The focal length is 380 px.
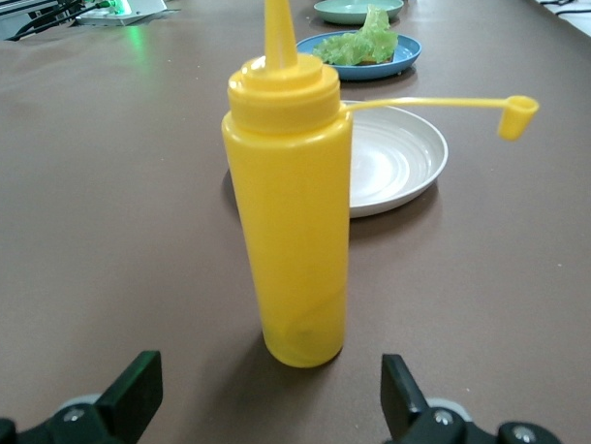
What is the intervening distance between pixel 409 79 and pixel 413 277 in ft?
1.212

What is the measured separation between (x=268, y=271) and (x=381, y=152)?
0.782 ft

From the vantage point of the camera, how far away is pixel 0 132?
475 mm

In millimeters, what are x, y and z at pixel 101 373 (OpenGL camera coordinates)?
(-108, -85, -208)

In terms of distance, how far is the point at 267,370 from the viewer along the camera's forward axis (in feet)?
0.663

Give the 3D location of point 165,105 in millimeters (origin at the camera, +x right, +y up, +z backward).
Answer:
(-176, 158, -509)

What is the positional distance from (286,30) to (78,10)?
3.594 feet

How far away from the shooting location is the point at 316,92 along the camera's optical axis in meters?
0.114

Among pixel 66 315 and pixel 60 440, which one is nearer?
pixel 60 440

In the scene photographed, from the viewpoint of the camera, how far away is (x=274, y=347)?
0.201 metres

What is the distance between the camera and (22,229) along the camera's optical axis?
0.317 metres

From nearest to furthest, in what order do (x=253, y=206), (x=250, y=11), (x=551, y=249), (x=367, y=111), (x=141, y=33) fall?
(x=253, y=206), (x=551, y=249), (x=367, y=111), (x=141, y=33), (x=250, y=11)

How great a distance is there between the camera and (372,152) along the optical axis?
1.188 feet

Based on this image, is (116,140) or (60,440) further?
(116,140)

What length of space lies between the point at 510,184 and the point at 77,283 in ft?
1.151

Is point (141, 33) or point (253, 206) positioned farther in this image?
point (141, 33)

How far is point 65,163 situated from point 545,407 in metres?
0.457

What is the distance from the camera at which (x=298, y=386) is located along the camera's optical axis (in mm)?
195

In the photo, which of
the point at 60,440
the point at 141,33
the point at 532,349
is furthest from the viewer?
the point at 141,33

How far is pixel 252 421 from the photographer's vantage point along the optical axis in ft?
0.596

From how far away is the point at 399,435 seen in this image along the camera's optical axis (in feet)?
0.387

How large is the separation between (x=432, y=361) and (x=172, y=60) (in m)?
0.652

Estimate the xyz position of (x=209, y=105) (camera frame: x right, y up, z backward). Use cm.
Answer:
(-11.4, 15.5, -50.0)
